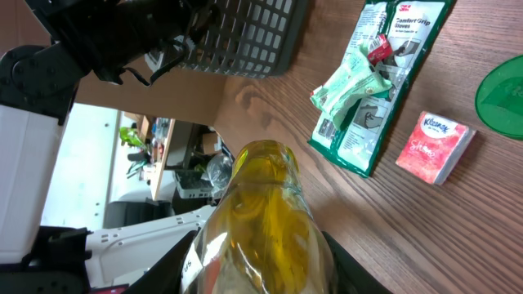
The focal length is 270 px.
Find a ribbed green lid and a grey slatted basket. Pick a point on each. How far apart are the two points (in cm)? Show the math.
Ribbed green lid: at (500, 90), depth ≈ 21.2 cm
Grey slatted basket: at (246, 47), depth ≈ 53.0 cm
Offset in the image plane ≈ 26.7 cm
Depth offset = 53.0 - 21.2 = 31.8 cm
Distance = sqrt(offset in the image plane^2 + depth offset^2) = sqrt(26.7^2 + 31.8^2) = 41.5 cm
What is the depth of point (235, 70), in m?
0.558
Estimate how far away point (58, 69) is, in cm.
25.2
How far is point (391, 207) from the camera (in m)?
0.366
